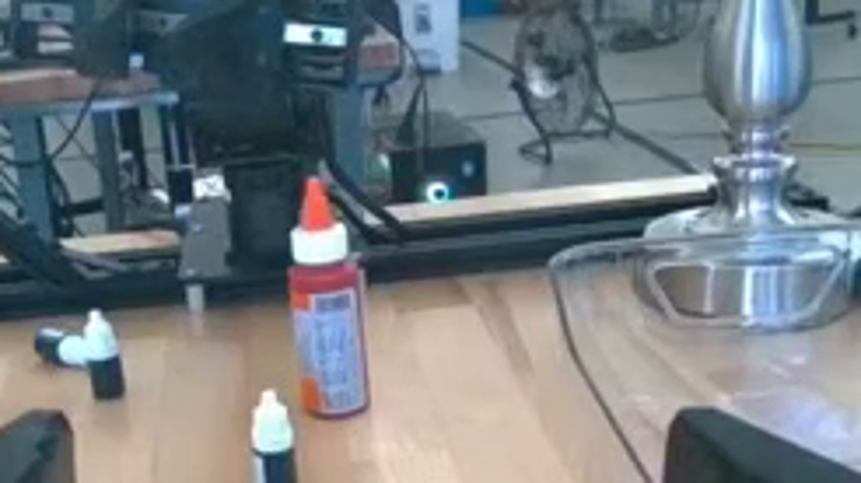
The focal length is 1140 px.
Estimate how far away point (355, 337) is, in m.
0.56
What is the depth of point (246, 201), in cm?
74.1
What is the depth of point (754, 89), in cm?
63.1
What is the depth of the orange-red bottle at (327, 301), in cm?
55.8
